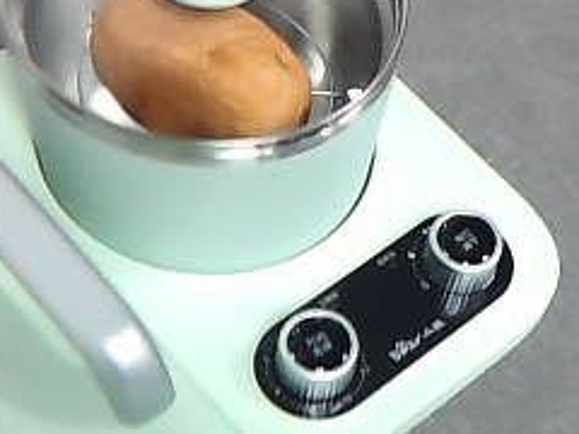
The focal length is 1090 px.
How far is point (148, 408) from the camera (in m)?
0.40
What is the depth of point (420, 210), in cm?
50.1
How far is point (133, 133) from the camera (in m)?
0.39
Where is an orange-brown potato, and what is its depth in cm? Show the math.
Position in the image: (191, 73)
Edges: (92, 32), (308, 109)
Size in pixels = sqrt((308 - 92)^2 + (109 - 32)^2) = 229 px
Physical size: about 9.0 cm
Depth = focal length * physical size / size in pixels = 1090 * 9.0 / 229 = 42.8 cm
